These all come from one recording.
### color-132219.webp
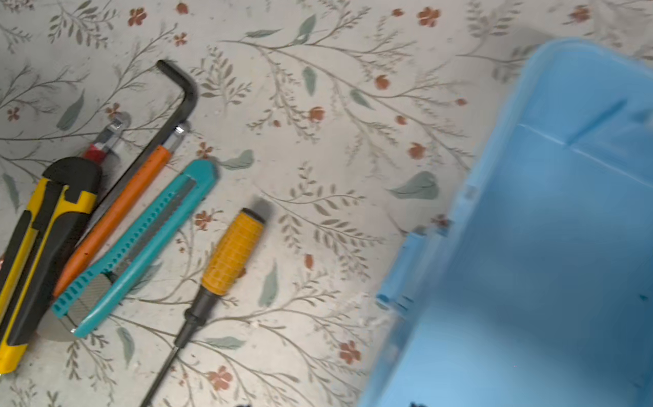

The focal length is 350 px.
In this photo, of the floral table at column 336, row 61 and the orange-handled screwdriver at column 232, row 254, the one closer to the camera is the orange-handled screwdriver.
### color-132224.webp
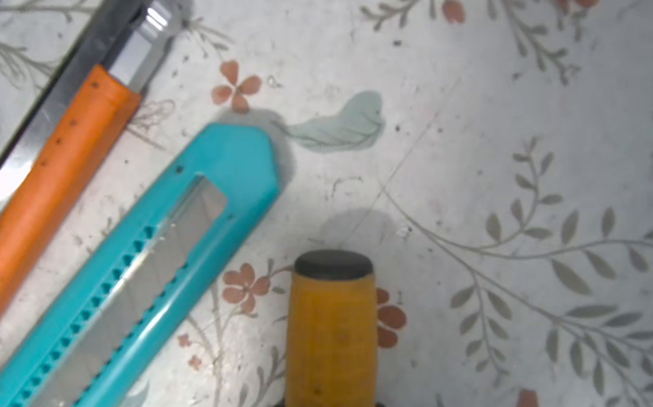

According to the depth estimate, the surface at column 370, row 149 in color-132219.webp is 25cm from the camera.
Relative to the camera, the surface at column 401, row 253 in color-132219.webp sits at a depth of 23cm.
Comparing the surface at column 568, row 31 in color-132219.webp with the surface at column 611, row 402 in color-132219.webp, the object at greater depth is the surface at column 568, row 31 in color-132219.webp.
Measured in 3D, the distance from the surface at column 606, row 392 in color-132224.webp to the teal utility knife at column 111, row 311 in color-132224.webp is 14cm.
